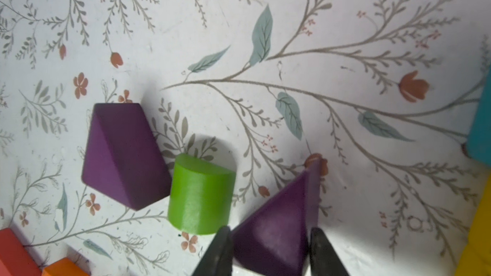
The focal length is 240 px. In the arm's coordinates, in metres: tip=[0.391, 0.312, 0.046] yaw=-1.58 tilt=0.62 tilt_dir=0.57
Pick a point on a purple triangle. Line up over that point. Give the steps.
Purple triangle: pixel (275, 222)
Going straight down, the gripper lands at: (272, 242)
Error right in the picture ≈ 0.001 m
Error up in the picture ≈ 0.007 m
Picture right, in the arm's axes = (cos(yaw), sin(yaw)) = (cos(-1.58), sin(-1.58)) = (-0.009, -1.000)
Picture up, in the arm's axes = (-sin(yaw), cos(yaw)) = (1.000, -0.009)
Move = error right * picture right + error up * picture up = 0.001 * (-0.009, -1.000) + 0.007 * (1.000, -0.009) = (0.007, -0.001) m
New position = tip + move = (0.391, 0.312) + (0.007, -0.001) = (0.398, 0.311) m
Distance to move = sqrt(0.007^2 + (-0.001)^2) = 0.007 m
Lined up already (within 0.02 m)? 0.007 < 0.02, so yes
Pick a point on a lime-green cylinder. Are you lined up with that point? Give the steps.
Lime-green cylinder: pixel (200, 192)
Going straight down, the gripper lands at: (272, 242)
Error right in the picture ≈ -0.042 m
Error up in the picture ≈ 0.011 m
Picture right, in the arm's axes = (cos(yaw), sin(yaw)) = (cos(-1.58), sin(-1.58)) = (-0.009, -1.000)
Picture up, in the arm's axes = (-sin(yaw), cos(yaw)) = (1.000, -0.009)
Move = error right * picture right + error up * picture up = -0.042 * (-0.009, -1.000) + 0.011 * (1.000, -0.009) = (0.011, 0.042) m
New position = tip + move = (0.391, 0.312) + (0.011, 0.042) = (0.402, 0.354) m
Distance to move = sqrt(0.011^2 + 0.042^2) = 0.043 m
Lined up (within 0.02 m)? 0.043 >= 0.02, so no
